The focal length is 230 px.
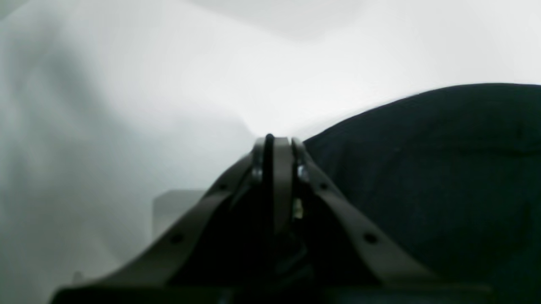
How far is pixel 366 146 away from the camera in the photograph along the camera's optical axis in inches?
5.21

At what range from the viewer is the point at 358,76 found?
0.475ft

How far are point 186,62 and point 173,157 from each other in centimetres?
6.6

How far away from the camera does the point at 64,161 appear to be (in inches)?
6.36

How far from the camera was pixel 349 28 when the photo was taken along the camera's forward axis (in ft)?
0.484

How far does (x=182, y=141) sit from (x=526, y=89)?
0.216 meters

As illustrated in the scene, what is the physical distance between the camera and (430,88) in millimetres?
140

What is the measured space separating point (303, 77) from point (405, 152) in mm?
77

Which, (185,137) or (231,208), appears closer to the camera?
(231,208)

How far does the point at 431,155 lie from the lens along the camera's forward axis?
13.1cm

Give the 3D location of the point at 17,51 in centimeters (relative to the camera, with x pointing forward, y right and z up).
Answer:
(17.1, -19.7, 7.9)

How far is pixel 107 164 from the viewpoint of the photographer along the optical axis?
6.23 inches

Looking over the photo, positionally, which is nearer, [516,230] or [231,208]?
[231,208]

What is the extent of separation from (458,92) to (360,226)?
0.415 ft

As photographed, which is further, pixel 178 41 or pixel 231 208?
pixel 178 41

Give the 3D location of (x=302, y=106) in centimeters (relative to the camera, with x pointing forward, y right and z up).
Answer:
(14.7, 1.8, 3.1)

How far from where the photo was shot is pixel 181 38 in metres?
0.159

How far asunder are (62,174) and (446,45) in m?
0.271

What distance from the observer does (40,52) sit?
0.555 feet

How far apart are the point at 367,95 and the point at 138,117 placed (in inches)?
6.05

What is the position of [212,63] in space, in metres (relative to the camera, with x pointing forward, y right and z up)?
(0.156, -0.043, 0.061)
